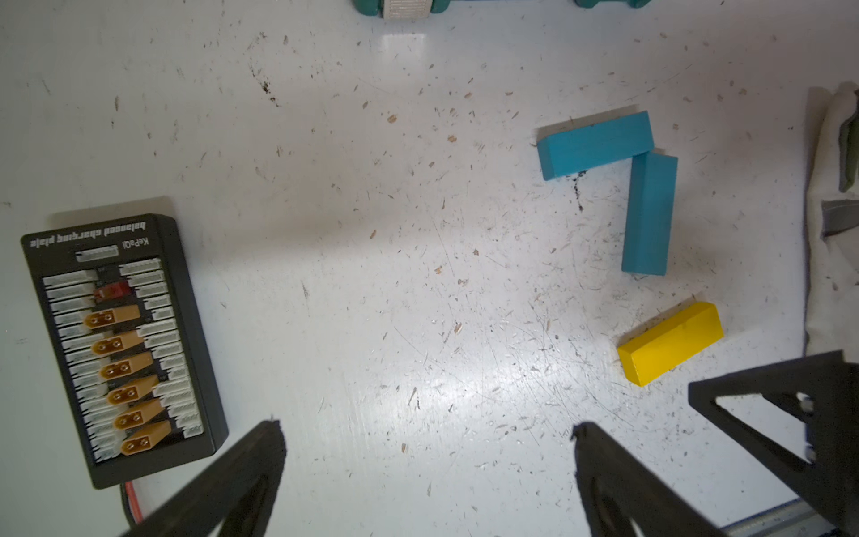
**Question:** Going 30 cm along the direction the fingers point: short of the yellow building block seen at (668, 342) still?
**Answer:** No.

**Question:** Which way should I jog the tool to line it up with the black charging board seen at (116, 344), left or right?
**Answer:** Left!

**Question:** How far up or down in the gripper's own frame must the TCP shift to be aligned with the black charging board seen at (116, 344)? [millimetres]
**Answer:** The TCP, moving up or down in the gripper's own frame to center on the black charging board seen at (116, 344), needs to go 25 mm down.

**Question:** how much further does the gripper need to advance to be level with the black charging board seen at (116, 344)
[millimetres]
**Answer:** Close to 70 mm.

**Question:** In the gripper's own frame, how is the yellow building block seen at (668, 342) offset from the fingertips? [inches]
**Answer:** It's 8.0 in right, 3.1 in down and 5.3 in forward in the gripper's frame.

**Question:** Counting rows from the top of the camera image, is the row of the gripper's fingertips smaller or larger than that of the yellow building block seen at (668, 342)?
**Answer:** The row number is larger for the gripper's fingertips.

